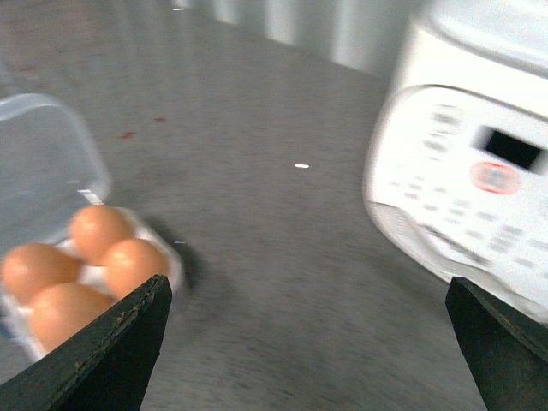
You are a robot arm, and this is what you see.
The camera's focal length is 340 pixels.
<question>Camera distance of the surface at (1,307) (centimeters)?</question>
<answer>22.0 centimeters</answer>
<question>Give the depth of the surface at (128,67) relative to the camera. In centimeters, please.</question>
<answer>55.1 centimeters</answer>
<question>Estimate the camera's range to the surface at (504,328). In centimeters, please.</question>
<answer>7.8 centimeters</answer>
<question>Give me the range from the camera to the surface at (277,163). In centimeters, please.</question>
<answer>36.8 centimeters</answer>
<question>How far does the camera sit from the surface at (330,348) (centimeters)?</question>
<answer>23.0 centimeters</answer>
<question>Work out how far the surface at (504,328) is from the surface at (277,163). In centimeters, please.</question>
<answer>30.4 centimeters</answer>
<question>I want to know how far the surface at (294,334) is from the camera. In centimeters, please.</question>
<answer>23.8 centimeters</answer>
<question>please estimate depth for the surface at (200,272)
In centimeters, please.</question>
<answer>27.5 centimeters</answer>
